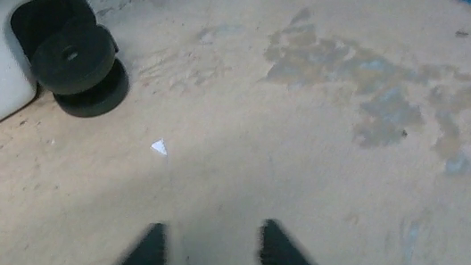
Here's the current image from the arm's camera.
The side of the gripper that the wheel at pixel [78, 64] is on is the left.
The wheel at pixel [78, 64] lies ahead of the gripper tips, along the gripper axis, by 15.5cm.
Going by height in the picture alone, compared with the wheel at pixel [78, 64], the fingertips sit lower.
